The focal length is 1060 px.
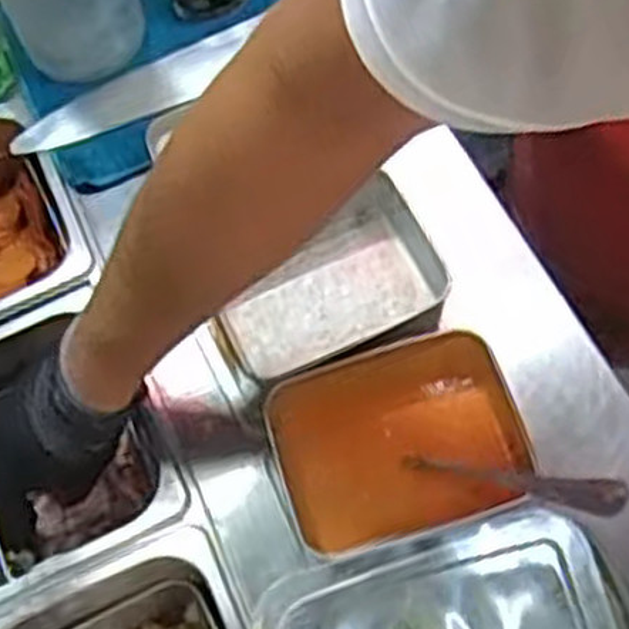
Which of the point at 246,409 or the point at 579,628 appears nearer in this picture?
the point at 579,628

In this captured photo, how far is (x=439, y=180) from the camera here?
25.21 inches

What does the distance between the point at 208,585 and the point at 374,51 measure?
1.216 ft

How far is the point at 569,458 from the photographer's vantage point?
64.5cm

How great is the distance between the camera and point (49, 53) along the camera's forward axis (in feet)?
2.458

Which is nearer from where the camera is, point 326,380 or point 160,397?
point 326,380

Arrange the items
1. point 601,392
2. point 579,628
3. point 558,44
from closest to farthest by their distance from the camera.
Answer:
point 558,44 → point 579,628 → point 601,392

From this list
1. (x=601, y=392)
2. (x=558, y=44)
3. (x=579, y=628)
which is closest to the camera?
(x=558, y=44)

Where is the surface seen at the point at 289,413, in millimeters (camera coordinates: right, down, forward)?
(-14, 55, 609)

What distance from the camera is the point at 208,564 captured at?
24.83 inches

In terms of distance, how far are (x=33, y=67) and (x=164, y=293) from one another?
34.6 cm

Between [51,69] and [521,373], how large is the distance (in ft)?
1.304

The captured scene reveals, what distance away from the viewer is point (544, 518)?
0.572m

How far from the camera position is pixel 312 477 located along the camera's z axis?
0.606 metres

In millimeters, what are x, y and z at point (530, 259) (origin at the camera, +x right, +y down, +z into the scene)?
(131, -34, 652)

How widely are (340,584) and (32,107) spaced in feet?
1.403

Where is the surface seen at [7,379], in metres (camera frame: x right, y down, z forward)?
(-0.209, 0.044, 0.722)

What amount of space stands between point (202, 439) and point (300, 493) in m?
0.102

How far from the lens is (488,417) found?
632 millimetres

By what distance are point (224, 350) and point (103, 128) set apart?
20.8cm

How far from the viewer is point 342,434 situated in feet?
2.015

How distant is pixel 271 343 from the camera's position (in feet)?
2.200
